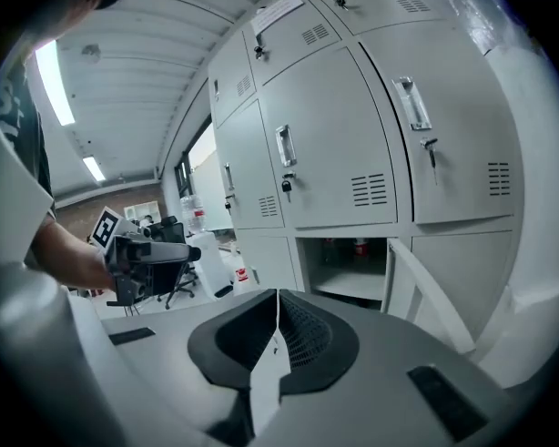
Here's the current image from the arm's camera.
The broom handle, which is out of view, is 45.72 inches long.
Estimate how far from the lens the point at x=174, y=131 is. 1.823 meters
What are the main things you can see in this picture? Lockers, keys, gripper jaws, an arm, ceiling lights
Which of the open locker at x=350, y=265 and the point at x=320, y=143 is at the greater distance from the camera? the open locker at x=350, y=265
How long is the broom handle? 45.72 inches
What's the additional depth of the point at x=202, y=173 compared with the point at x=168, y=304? 0.710 meters
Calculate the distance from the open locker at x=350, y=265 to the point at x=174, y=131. 3.103 meters
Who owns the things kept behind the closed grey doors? I can't tell from the photo who owns them.
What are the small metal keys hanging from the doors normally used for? Locking and unlocking the doors
